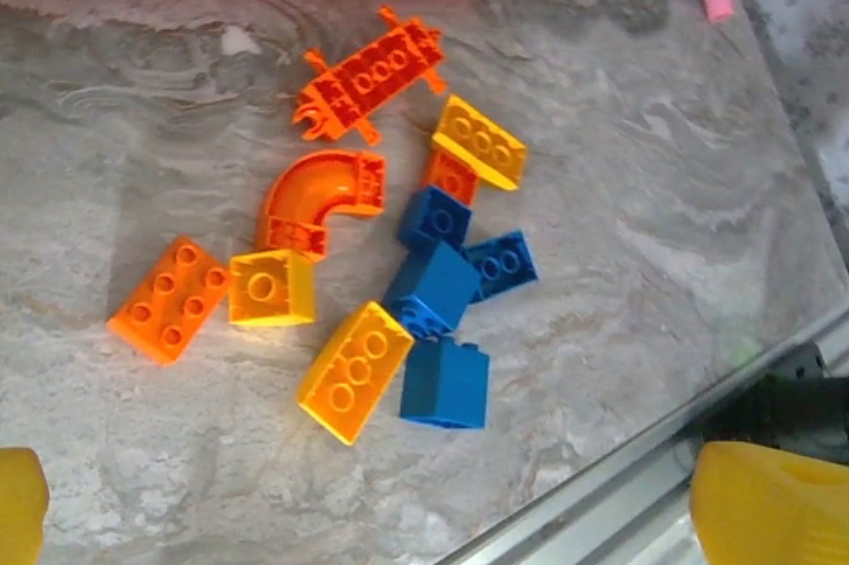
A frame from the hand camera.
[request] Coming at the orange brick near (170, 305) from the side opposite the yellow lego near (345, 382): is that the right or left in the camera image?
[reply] left
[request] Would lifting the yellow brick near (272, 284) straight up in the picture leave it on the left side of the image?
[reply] yes
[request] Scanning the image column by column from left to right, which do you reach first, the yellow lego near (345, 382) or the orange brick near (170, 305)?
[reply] the orange brick
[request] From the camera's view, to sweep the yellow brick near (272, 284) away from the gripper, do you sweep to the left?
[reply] yes
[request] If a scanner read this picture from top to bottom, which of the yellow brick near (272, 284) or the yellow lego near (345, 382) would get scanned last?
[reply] the yellow lego
